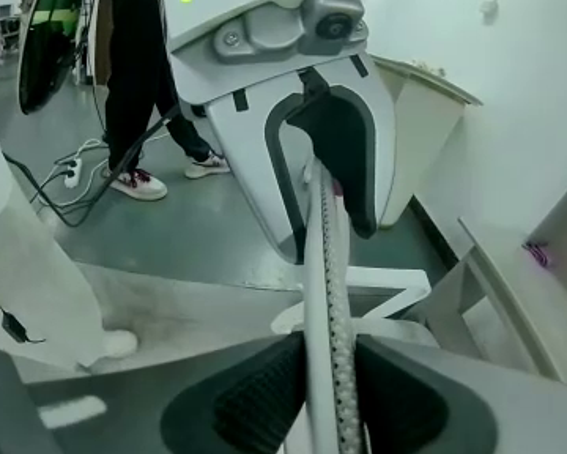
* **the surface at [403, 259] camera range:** 1.036 m.
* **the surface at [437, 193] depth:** 1.170 m.
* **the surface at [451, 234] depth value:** 1.037 m.
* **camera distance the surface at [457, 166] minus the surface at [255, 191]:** 0.913 m.
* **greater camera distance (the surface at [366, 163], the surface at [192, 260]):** The surface at [192, 260].
